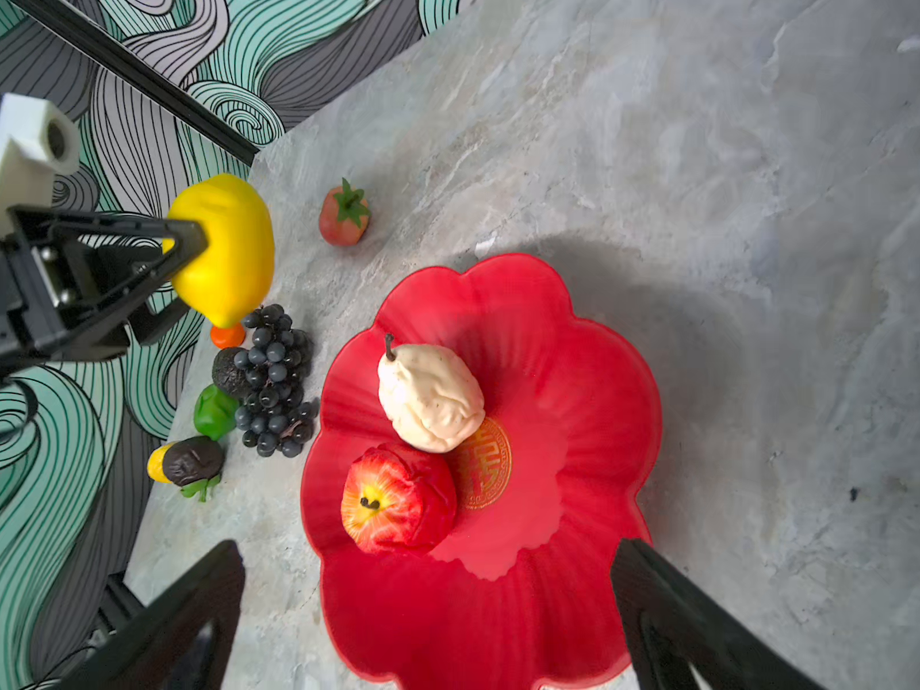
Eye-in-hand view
> Does the red toy strawberry at pixel 344,214 come in narrower than 30 mm?
No
> Answer farther or closer: relative to the camera, which way must the large glossy yellow toy lemon move to reach the red toy strawberry at pixel 344,214?
Farther
> Horizontal centring check: should the large glossy yellow toy lemon move left or right, with the camera held still?
Right
